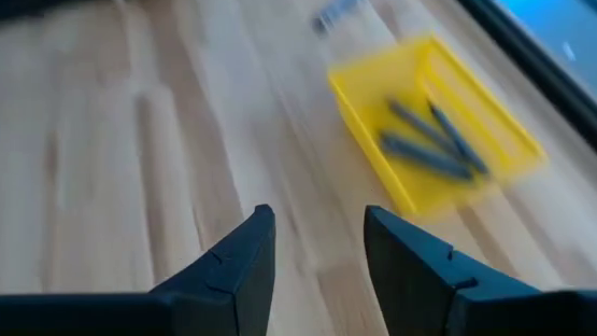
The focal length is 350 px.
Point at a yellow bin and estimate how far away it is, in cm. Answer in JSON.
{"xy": [415, 73], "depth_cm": 35.2}
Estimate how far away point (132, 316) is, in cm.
3.5
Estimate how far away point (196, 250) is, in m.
0.306
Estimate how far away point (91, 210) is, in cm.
33.5
